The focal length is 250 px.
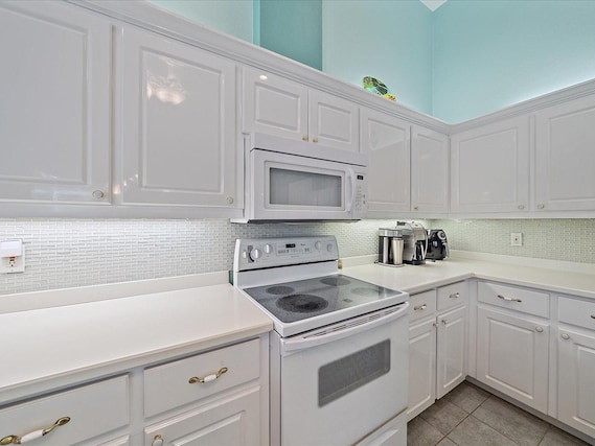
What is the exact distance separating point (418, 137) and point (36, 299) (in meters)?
2.51

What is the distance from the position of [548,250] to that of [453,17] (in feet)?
8.10

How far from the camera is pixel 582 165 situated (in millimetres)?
1583

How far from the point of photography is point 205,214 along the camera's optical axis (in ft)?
3.92

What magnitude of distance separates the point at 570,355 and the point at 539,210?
93 centimetres

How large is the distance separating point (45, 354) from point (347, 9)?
2.85 metres

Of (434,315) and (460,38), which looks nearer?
(434,315)

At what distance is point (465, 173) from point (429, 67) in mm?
1448

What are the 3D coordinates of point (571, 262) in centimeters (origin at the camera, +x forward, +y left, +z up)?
(184, -202, -29)

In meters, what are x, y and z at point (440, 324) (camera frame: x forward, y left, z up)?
(1.63, -0.93, -0.65)

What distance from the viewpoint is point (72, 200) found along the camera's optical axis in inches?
36.8

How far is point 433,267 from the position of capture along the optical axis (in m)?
1.98

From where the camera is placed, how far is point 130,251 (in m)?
1.27

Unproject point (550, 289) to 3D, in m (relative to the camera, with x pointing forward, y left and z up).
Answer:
(1.46, -1.48, -0.39)

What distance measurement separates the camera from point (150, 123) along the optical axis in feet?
3.47

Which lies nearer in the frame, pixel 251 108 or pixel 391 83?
pixel 251 108

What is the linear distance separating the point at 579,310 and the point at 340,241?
4.61ft

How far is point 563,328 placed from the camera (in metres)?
1.43

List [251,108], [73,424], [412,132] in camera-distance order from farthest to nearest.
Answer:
1. [412,132]
2. [251,108]
3. [73,424]

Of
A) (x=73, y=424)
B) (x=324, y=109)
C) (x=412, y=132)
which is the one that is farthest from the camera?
(x=412, y=132)

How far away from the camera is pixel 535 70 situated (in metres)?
2.04

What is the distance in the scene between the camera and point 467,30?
2484 millimetres

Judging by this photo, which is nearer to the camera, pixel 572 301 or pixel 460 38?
pixel 572 301
